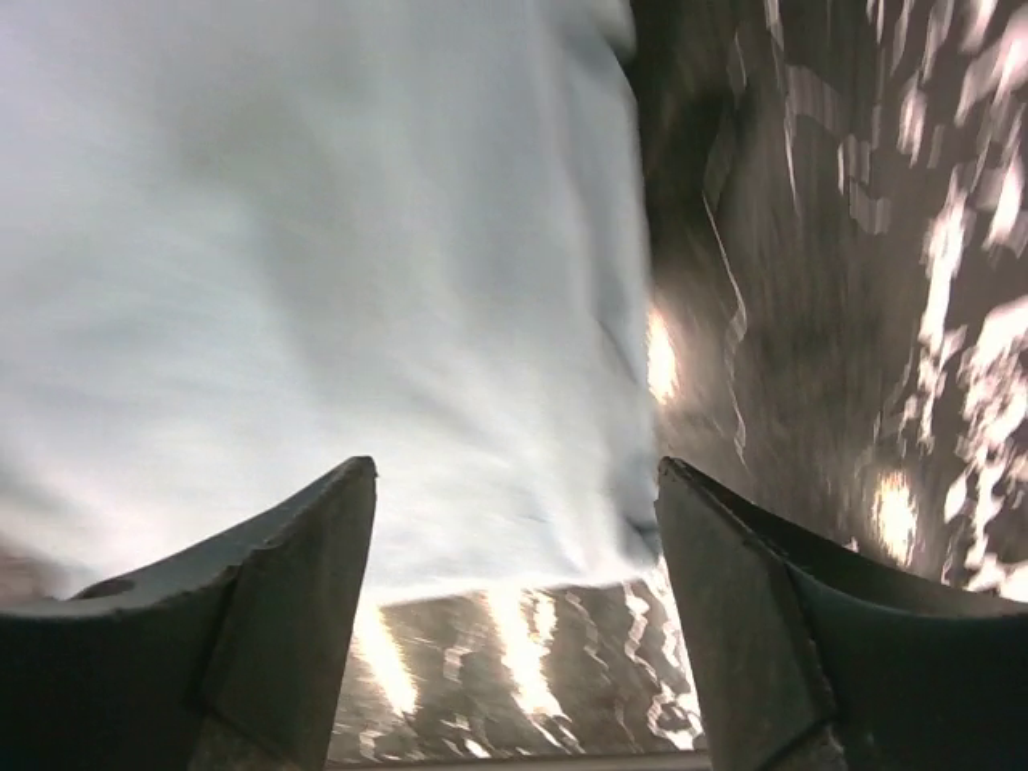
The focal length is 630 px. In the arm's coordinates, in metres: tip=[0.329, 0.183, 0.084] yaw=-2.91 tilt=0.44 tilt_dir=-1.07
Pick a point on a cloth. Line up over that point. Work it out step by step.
Cloth: at (312, 233)
Going straight down, the gripper lands at: (532, 391)
Gap right in the picture ~ -0.060 m
Gap up in the picture ~ 0.047 m
Picture right, in the arm's axes = (cos(yaw), sin(yaw)) = (cos(-2.91), sin(-2.91)) = (-0.973, -0.230)
Picture up, in the arm's axes = (-sin(yaw), cos(yaw)) = (0.230, -0.973)
Move = gap right * picture right + gap up * picture up = -0.060 * (-0.973, -0.230) + 0.047 * (0.230, -0.973) = (0.069, -0.032) m
Goal = tip + move = (0.329, 0.183) + (0.069, -0.032) = (0.398, 0.151) m
Distance to move = sqrt(0.069**2 + (-0.032)**2) = 0.076 m
Already lined up (within 0.02 m)? 0.076 >= 0.02, so no
